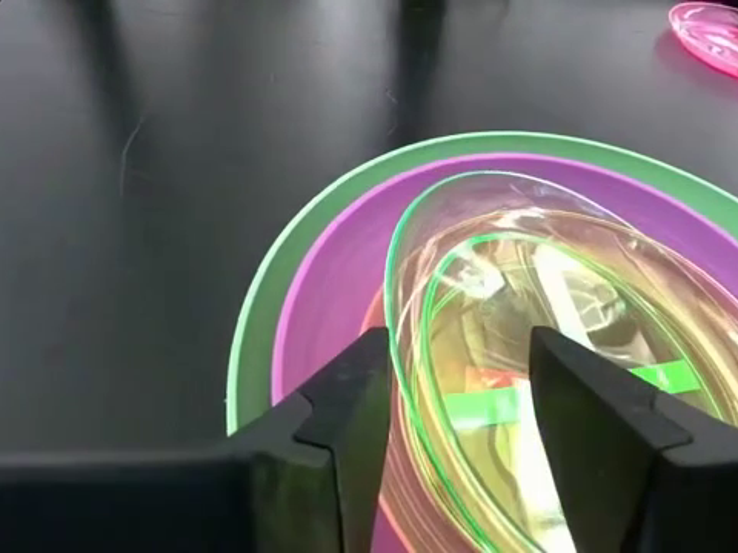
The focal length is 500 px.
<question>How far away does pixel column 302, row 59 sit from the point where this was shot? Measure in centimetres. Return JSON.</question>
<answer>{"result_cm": 38.6}</answer>
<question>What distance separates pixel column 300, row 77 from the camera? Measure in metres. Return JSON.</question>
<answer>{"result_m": 0.369}</answer>
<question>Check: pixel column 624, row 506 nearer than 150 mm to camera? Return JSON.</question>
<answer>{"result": true}</answer>
